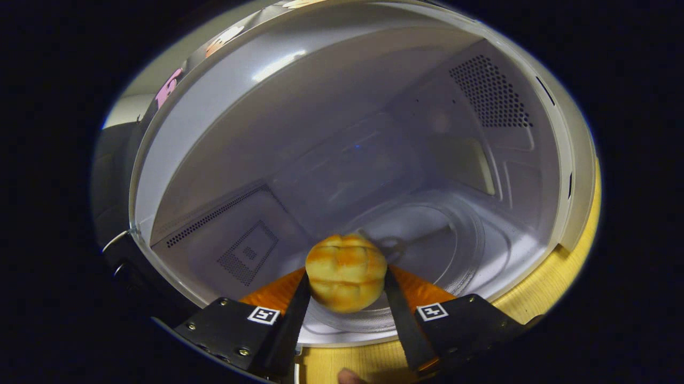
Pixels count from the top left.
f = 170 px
- What distance separates the point at (277, 106) from the bun @ (346, 272) in millimeters? Reply in plain English.
- From the point at (277, 106) to the bun @ (346, 272) it is 152 millimeters.
- Can you measure the point at (280, 317) to the point at (352, 302) in millimeters? Reply in plain English.
- The distance separating the point at (280, 317) and the point at (352, 302) is roughly 51 millimeters.
- please estimate depth for the bun @ (346, 272)
Give it in millimeters. Reply in plain English.
- The distance between the lens and the bun @ (346, 272) is 105 millimeters.
- Could you check which is nearer to the camera, the point at (246, 126) or the point at (280, 317)? Reply in plain English.
- Comparing the point at (246, 126) with the point at (280, 317), the nearer to the camera is the point at (280, 317).
- How far from the camera would you say the point at (277, 106) is in millimeters? Reply in plain English.
- In camera coordinates, the point at (277, 106) has a depth of 115 millimeters.
- Is it the case that the point at (352, 302) lies farther from the camera than the point at (253, 88)? True or false?
- true
- So is the point at (347, 285) further from the camera than 200 millimeters, would you say? True or false?
- false
